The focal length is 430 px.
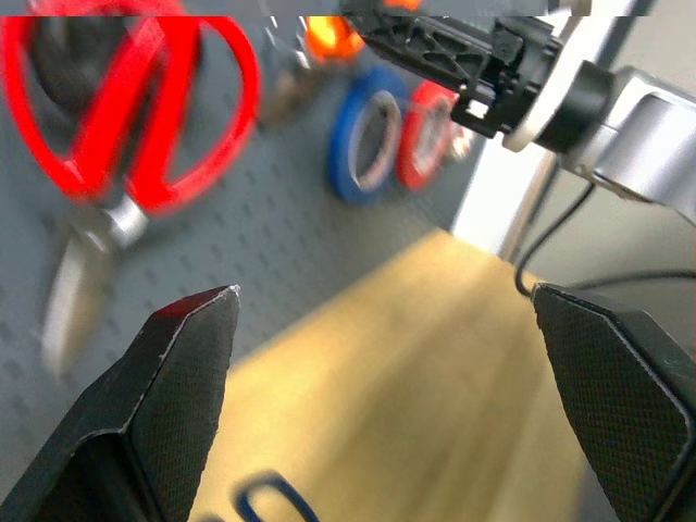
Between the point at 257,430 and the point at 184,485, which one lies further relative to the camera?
the point at 257,430

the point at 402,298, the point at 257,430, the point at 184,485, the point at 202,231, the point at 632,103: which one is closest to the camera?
the point at 184,485

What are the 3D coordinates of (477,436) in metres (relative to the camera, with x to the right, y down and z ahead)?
(0.120, 0.154, 0.384)

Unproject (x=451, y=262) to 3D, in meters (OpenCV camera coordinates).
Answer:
(0.156, -0.004, 0.628)

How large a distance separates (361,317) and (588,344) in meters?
0.40

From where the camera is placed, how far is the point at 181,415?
72mm

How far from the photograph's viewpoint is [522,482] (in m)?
0.35

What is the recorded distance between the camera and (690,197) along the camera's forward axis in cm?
20.0

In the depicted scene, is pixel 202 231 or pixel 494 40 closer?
pixel 494 40

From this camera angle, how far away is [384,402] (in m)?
0.39

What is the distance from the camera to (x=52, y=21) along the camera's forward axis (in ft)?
0.45

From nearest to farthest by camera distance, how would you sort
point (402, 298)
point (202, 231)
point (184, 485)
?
point (184, 485) < point (202, 231) < point (402, 298)

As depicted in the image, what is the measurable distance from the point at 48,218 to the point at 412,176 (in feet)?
1.15

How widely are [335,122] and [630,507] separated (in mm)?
299

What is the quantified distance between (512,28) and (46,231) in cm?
23.3

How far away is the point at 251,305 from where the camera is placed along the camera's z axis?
0.36m

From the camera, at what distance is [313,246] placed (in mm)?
403

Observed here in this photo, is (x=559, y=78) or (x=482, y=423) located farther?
(x=482, y=423)

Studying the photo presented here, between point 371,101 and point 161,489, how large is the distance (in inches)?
12.52

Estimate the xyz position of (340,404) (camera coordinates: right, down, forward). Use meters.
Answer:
(-0.003, 0.121, 0.375)

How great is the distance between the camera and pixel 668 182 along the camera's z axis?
0.656 feet

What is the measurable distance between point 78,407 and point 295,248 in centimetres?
31.5

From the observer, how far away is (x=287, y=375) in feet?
1.26
